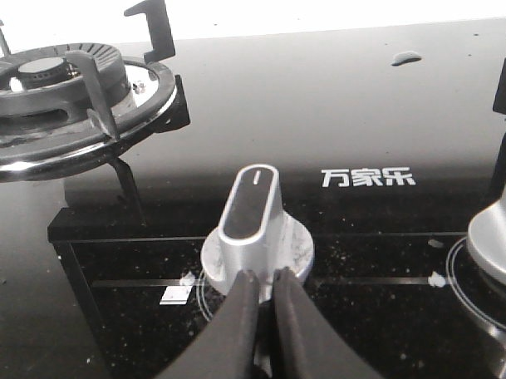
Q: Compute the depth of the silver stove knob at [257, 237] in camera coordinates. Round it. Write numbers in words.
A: Thirteen centimetres.
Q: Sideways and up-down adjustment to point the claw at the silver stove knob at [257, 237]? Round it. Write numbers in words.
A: Left zero centimetres, then up one centimetre.
